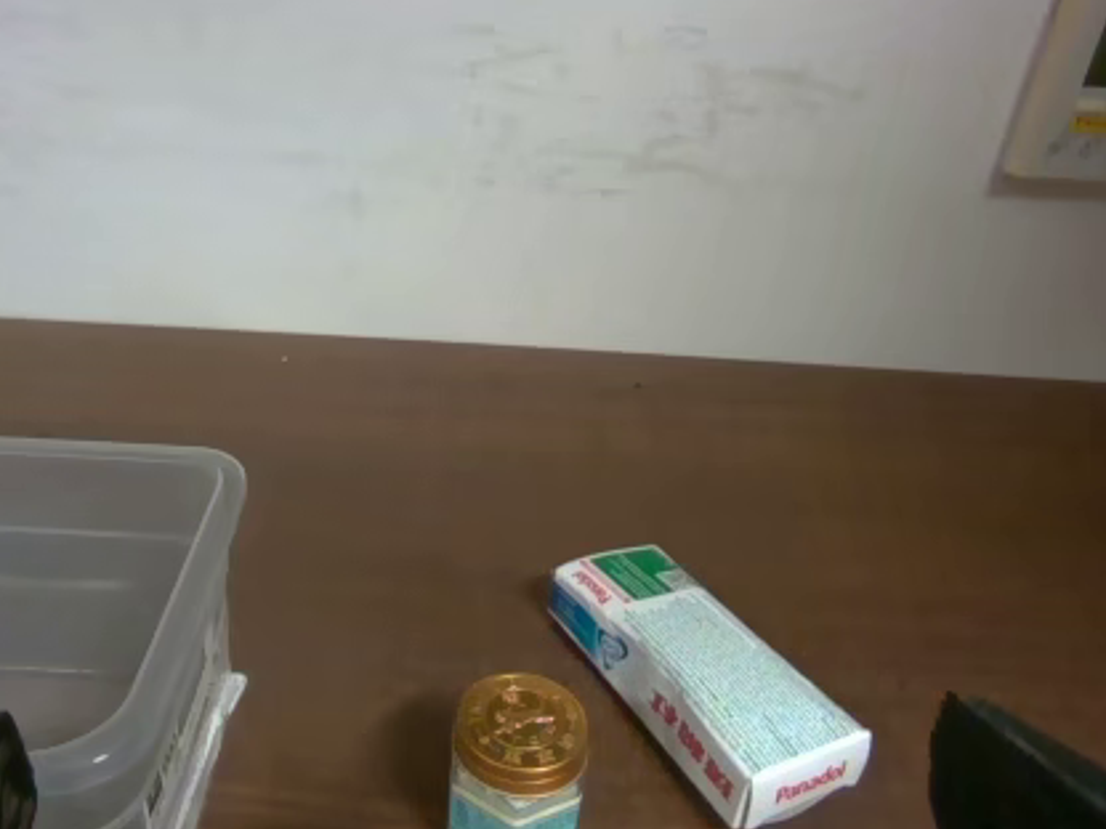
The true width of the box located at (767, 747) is 0.051 m.
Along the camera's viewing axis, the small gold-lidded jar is 0.248 m out.
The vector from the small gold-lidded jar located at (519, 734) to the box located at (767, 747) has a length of 0.085 m.
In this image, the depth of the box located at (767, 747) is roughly 0.273 m.
